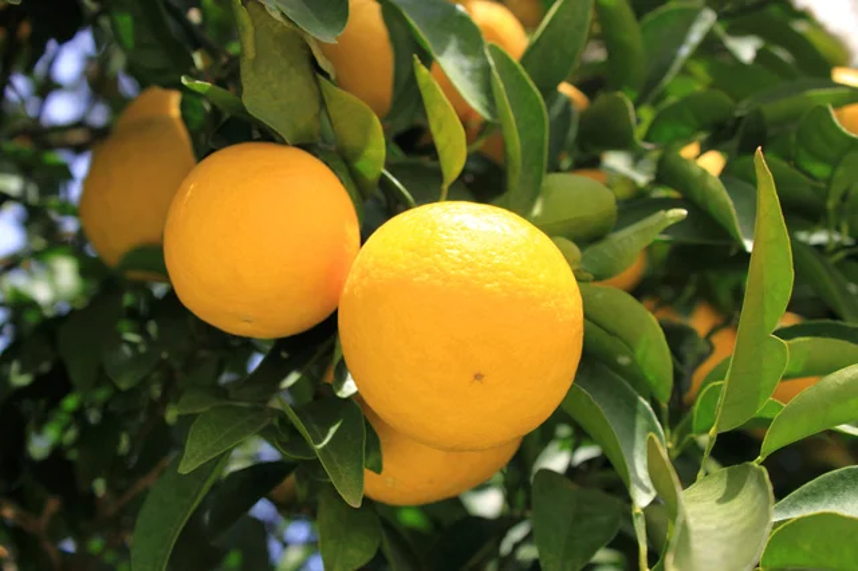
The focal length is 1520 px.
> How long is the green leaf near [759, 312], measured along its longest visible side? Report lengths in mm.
About 84mm.
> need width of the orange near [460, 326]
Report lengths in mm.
Looks like 79mm.
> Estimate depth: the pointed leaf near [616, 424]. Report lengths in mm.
Approximately 517mm.
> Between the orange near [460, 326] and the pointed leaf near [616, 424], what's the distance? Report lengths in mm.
It comes to 80mm.
